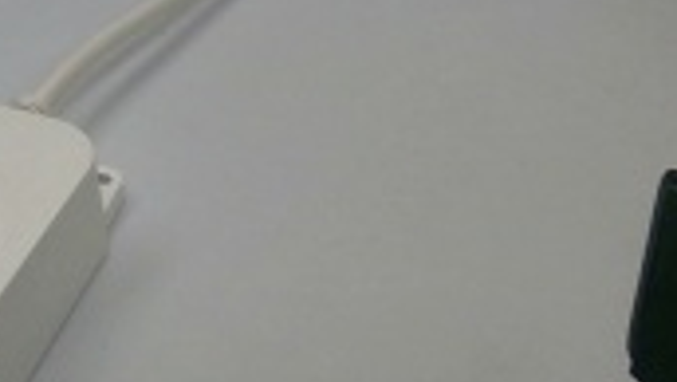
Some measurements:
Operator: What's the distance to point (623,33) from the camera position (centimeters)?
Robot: 33.8 cm
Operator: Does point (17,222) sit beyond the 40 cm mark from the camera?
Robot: nope
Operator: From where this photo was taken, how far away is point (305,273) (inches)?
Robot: 8.8 in
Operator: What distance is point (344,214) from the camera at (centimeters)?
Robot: 24.3 cm
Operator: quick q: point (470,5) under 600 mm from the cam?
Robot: yep
